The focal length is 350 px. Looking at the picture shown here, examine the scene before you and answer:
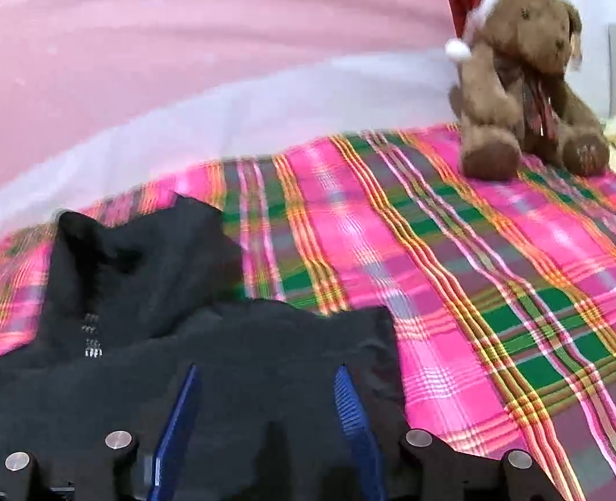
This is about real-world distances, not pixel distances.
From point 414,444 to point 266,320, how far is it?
20.4 cm

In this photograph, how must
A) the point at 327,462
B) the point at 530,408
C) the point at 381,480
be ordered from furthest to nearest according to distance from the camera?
the point at 530,408 → the point at 327,462 → the point at 381,480

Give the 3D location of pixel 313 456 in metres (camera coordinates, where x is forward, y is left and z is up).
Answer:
(0.180, -0.006, -0.118)

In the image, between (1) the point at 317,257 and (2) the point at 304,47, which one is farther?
(2) the point at 304,47

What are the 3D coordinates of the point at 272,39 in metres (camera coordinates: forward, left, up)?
(0.607, 0.057, 0.417)

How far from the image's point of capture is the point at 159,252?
0.352m

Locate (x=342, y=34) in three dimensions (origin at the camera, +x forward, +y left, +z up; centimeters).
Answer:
(61.7, -8.1, 43.5)

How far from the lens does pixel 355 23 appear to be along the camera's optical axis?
607 millimetres

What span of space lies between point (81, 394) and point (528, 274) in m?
0.453

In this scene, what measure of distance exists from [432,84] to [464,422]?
69.4cm

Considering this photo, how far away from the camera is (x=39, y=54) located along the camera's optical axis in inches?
20.16

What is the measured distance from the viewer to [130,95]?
0.617 metres

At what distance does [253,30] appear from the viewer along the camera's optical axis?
591 mm

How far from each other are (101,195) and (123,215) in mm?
163

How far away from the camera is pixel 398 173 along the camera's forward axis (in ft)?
1.908

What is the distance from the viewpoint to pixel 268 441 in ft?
0.620

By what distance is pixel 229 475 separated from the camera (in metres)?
0.173

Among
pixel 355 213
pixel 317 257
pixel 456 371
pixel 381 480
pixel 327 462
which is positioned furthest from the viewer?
pixel 355 213

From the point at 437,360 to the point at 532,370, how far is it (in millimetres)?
91

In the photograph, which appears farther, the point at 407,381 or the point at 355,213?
the point at 355,213

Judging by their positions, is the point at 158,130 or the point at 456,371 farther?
the point at 158,130

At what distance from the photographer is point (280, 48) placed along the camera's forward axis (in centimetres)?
61.9

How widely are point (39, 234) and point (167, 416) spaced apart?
0.822 meters
